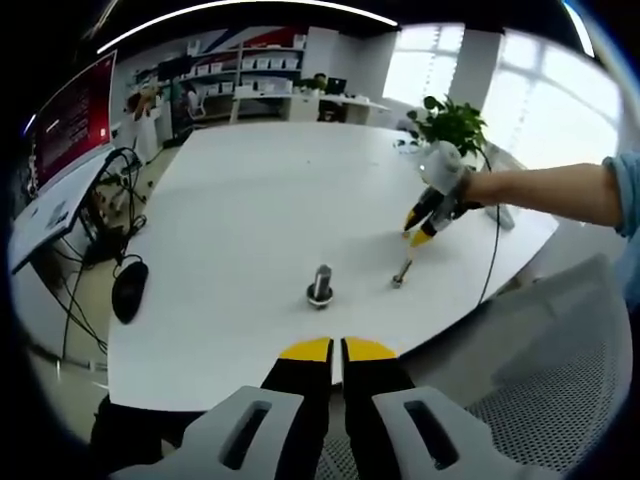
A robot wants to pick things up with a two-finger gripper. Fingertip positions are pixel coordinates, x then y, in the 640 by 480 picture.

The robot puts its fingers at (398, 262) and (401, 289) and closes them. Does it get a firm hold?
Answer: Yes

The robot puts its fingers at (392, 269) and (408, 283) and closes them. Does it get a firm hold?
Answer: Yes

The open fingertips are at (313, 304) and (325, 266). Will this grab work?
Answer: Yes

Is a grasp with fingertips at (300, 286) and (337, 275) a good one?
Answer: Yes

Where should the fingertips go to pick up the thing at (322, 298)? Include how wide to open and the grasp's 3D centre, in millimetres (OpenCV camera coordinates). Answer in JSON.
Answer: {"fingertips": [[308, 276], [335, 295]], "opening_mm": 45, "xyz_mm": [-14, 55, 273]}

